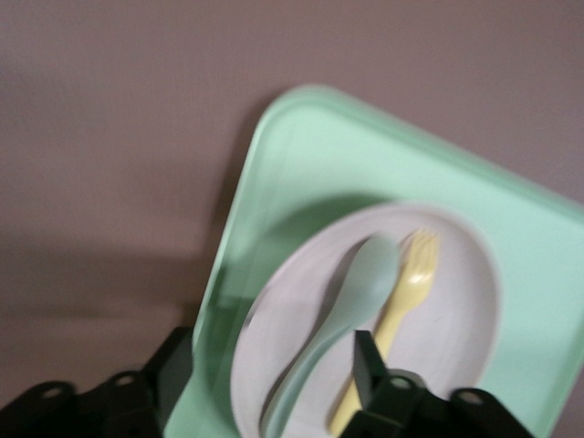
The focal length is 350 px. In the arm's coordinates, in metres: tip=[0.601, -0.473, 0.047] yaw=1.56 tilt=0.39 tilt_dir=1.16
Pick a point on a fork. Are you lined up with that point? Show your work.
Fork: at (406, 292)
Going straight down, the gripper lands at: (251, 318)
Error right in the picture ~ 0.103 m
Error up in the picture ~ -0.001 m
Picture right, in the arm's axes = (cos(yaw), sin(yaw)) = (cos(1.56), sin(1.56)) = (0.011, 1.000)
Picture up, in the arm's axes = (-sin(yaw), cos(yaw)) = (-1.000, 0.011)
Move = error right * picture right + error up * picture up = 0.103 * (0.011, 1.000) + (-0.001) * (-1.000, 0.011) = (0.002, 0.103) m
Target = tip + move = (0.601, -0.473) + (0.002, 0.103) = (0.603, -0.370) m
Distance to move = sqrt(0.002**2 + 0.103**2) = 0.103 m
Lined up (within 0.02 m)? 0.103 >= 0.02, so no
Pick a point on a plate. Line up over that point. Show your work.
Plate: at (456, 302)
Going straight down, the gripper lands at: (251, 318)
Error right in the picture ~ 0.153 m
Error up in the picture ~ -0.021 m, ignoring height (the point only appears above the landing spot because of the viewpoint)
Picture right, in the arm's axes = (cos(yaw), sin(yaw)) = (cos(1.56), sin(1.56)) = (0.011, 1.000)
Picture up, in the arm's axes = (-sin(yaw), cos(yaw)) = (-1.000, 0.011)
Move = error right * picture right + error up * picture up = 0.153 * (0.011, 1.000) + (-0.021) * (-1.000, 0.011) = (0.023, 0.153) m
Target = tip + move = (0.601, -0.473) + (0.023, 0.153) = (0.624, -0.320) m
Distance to move = sqrt(0.023**2 + 0.153**2) = 0.155 m
Lined up to begin with (within 0.02 m)? 0.155 >= 0.02, so no
